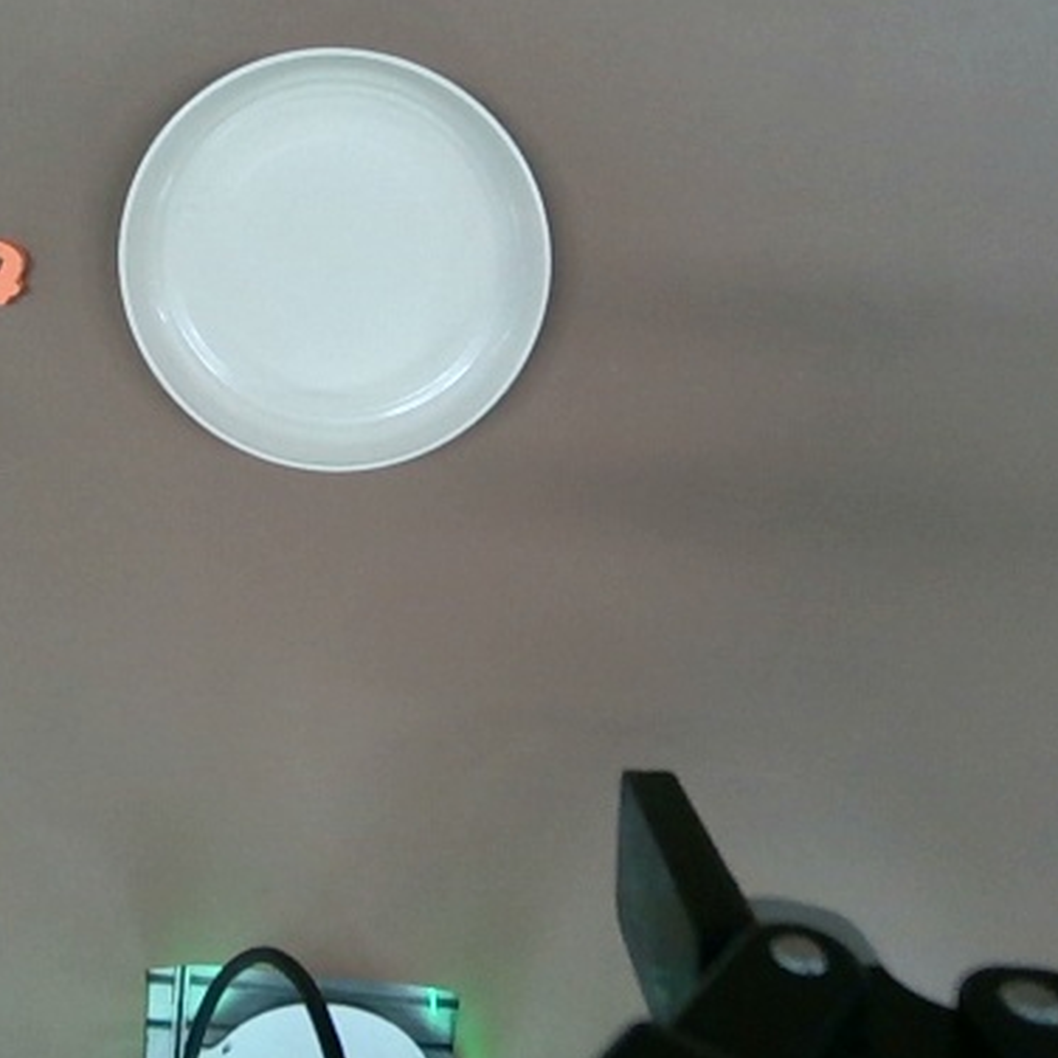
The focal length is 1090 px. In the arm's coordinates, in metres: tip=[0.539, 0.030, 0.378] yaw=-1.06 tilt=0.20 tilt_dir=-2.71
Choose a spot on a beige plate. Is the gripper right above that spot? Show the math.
Beige plate: pixel (336, 260)
Spot straight below the gripper: (361, 275)
Error right in the image ≈ -0.012 m
Error up in the image ≈ 0.008 m
Image right, in the arm's axes = (cos(yaw), sin(yaw)) = (cos(-1.06), sin(-1.06)) = (0.489, -0.872)
Image up, in the arm's axes = (-sin(yaw), cos(yaw)) = (0.872, 0.489)
Move = error right × image right + error up × image up = -0.012 × (0.489, -0.872) + 0.008 × (0.872, 0.489) = (0.001, 0.014) m
New position = tip + move = (0.539, 0.030) + (0.001, 0.014) = (0.540, 0.044) m
Distance to move = √(0.001² + 0.014²) = 0.014 m
Lined up (within 0.02 m)? 0.014 < 0.02, so yes
